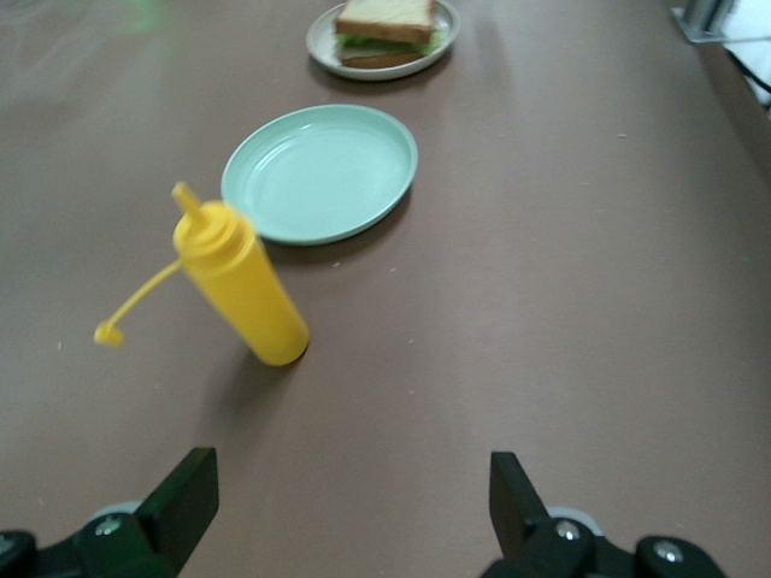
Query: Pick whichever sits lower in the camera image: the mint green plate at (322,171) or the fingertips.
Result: The fingertips.
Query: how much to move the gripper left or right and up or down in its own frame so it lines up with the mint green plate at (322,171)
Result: 5.6 centimeters left, 14.7 centimeters up.
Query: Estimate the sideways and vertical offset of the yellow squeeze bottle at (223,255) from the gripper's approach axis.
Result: 8.1 centimeters left, 6.8 centimeters up.
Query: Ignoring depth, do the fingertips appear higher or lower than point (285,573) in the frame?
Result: Higher.
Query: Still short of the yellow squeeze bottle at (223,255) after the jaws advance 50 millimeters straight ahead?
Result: Yes.
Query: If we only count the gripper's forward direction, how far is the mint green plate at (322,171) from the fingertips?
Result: Approximately 34.8 centimeters.
